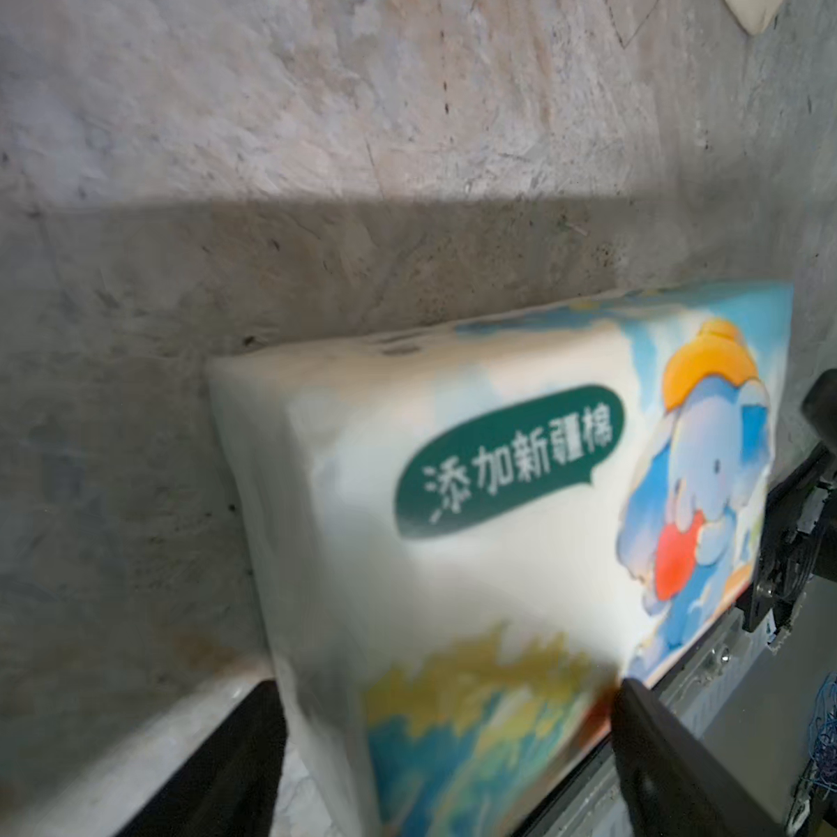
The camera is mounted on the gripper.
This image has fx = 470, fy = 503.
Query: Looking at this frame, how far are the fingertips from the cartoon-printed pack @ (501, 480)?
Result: 4.7 centimeters
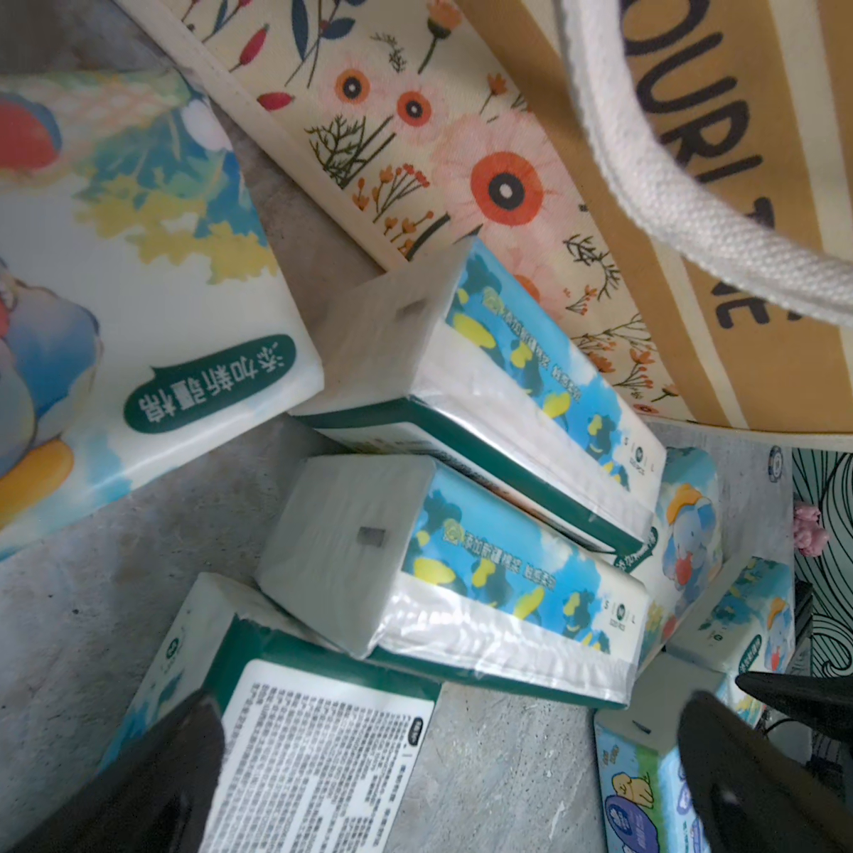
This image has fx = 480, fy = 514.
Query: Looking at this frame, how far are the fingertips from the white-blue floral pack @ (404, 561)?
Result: 4.3 centimeters
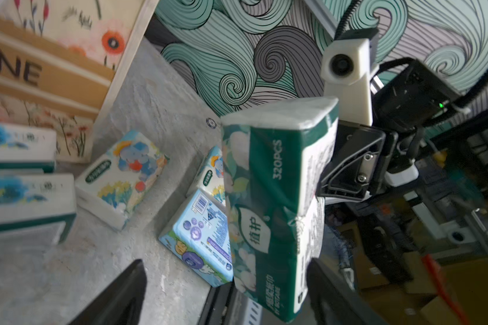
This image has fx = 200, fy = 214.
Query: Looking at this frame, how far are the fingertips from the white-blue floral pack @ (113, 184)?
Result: 26.4 centimeters
